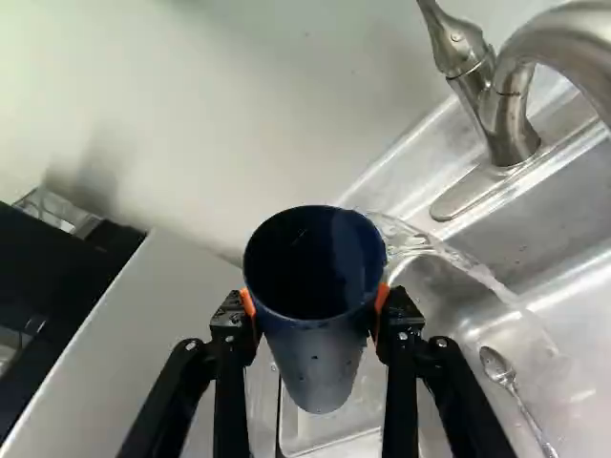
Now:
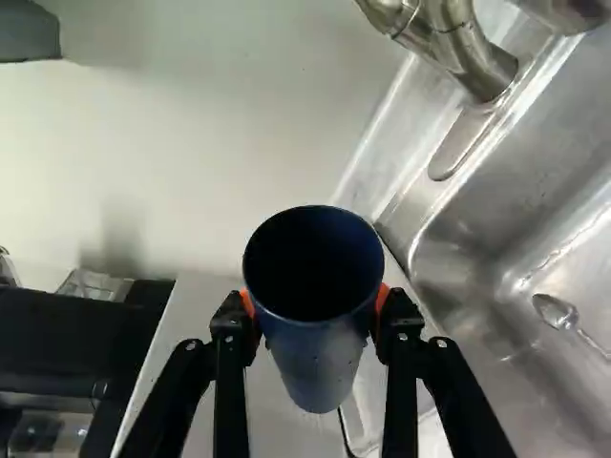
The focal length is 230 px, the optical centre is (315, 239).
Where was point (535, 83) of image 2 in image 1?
[545, 167]
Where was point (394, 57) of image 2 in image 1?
[435, 95]
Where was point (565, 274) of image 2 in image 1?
[514, 334]
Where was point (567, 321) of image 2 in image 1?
[504, 377]
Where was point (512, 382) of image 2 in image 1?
hidden
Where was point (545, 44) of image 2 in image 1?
[569, 134]
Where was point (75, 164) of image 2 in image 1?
[79, 77]
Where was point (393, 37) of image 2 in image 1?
[448, 79]
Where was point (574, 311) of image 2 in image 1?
[513, 370]
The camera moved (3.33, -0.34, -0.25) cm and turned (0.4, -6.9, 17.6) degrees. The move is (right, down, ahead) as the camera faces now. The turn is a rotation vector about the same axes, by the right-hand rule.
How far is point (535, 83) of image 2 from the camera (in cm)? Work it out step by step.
Match in image 1: (545, 167)
Lens distortion: too large to triangulate
Depth by eye ≈ 24.8 cm
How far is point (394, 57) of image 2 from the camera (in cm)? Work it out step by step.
Match in image 1: (435, 95)
Lens distortion: small
With the camera's turn undone = (435, 95) rotated by (-0.4, 6.9, -17.6) degrees = (418, 53)
Shift in x = 418 - 394 = 24 px
Pixels from centre = 418 - 315 = 103 px
Depth = (focal length · move right - pixels from centre · move ahead) / shift = (230 · 3.33 - 103 · (-0.25)) / 24 = (765.9 - (-25.75)) / 24 = 791.65 / 24 = 33.0 cm
